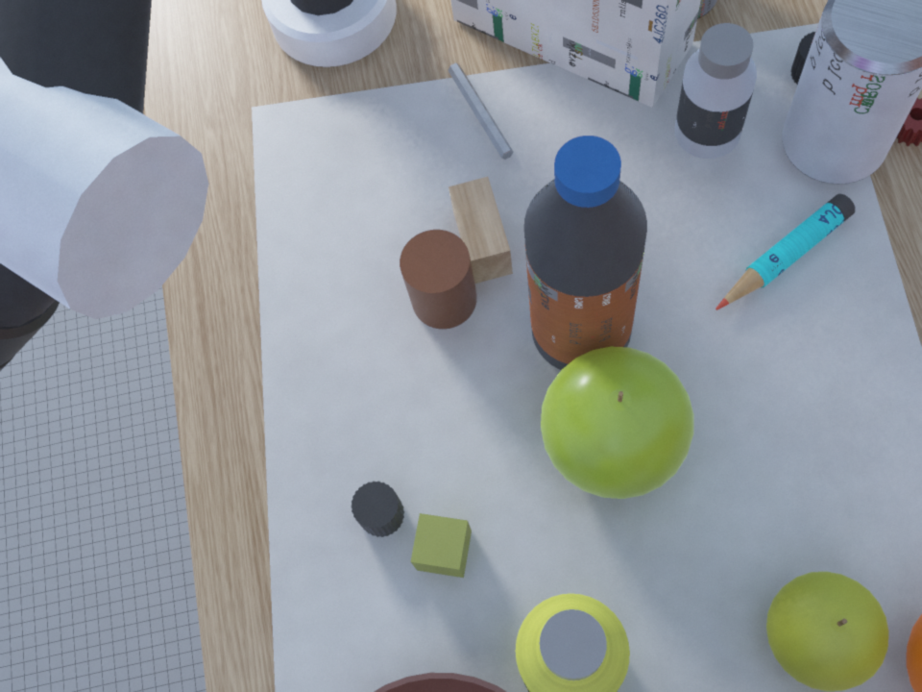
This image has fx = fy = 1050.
**Which one is more in the foreground, point column 675, row 454 or point column 476, row 193?**
Of point column 675, row 454 and point column 476, row 193, the one in front from the camera's view is point column 675, row 454.

**In this picture, how far from the camera is point column 735, row 74?**
The range from the camera to point column 735, row 74 is 24.1 in.

**What's the camera depth reading for point column 109, row 96?**
Relative to the camera, point column 109, row 96 sits at a depth of 14.0 in.

**What's the distance from my viewpoint to the cube located at column 441, row 545?**
Looking through the camera, the cube located at column 441, row 545 is about 22.7 in away.

**please estimate depth for the cylinder located at column 439, row 278**
Along the camera's viewing axis, the cylinder located at column 439, row 278 is 24.0 in out.

**the depth at the marker located at column 791, row 247?**
The distance between the camera and the marker located at column 791, row 247 comes out to 25.1 in.

**Judging from the image, how far is the cube located at column 441, row 545 from the cylinder located at column 439, row 278?**
The cube located at column 441, row 545 and the cylinder located at column 439, row 278 sit about 6.0 in from each other.

